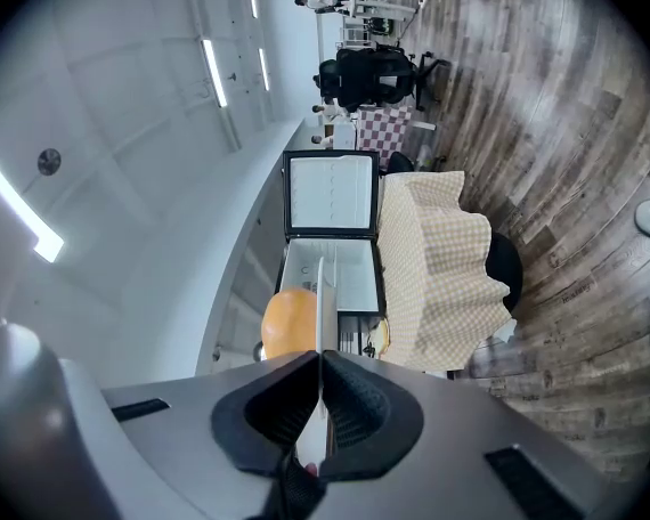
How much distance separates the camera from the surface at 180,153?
2239 mm
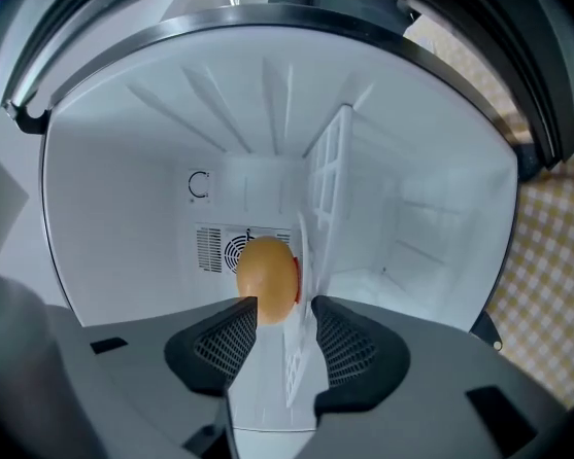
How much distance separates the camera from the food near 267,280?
134 mm
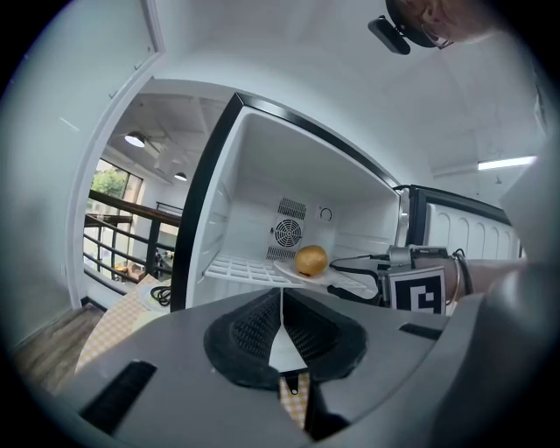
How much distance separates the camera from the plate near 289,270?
266 mm
